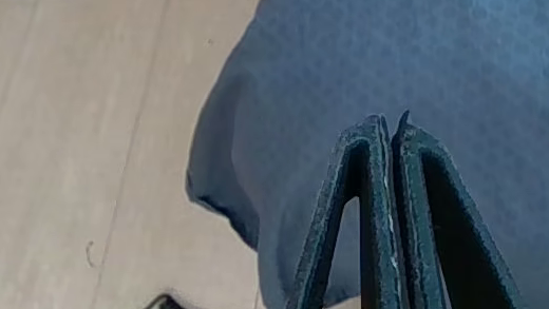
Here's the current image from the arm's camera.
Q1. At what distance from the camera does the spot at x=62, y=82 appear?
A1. About 106.6 centimetres.

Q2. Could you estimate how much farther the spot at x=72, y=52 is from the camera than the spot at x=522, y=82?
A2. About 80.8 centimetres.

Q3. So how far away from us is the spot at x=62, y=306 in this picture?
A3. About 91.3 centimetres.

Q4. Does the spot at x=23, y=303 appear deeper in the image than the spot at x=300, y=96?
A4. Yep.

